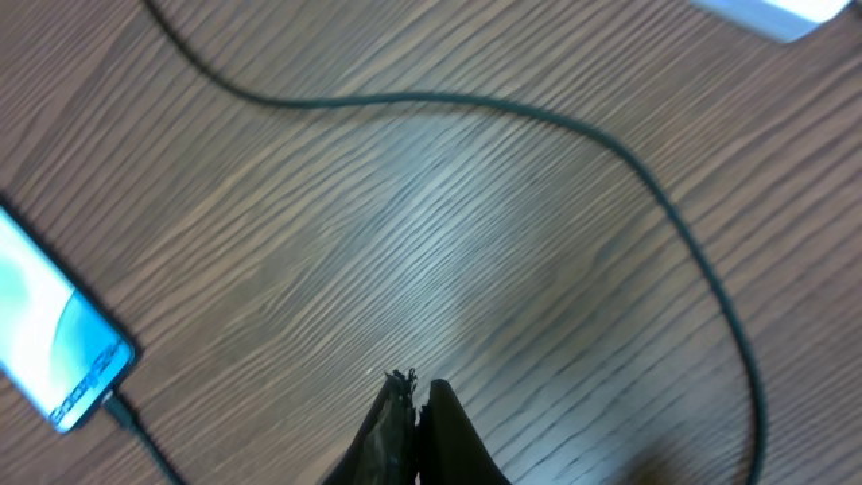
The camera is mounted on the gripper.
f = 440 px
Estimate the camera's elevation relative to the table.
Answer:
Approx. 24.5 centimetres
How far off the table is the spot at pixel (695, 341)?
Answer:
Approx. 0.0 centimetres
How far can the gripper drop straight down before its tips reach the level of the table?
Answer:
Approx. 15.1 centimetres
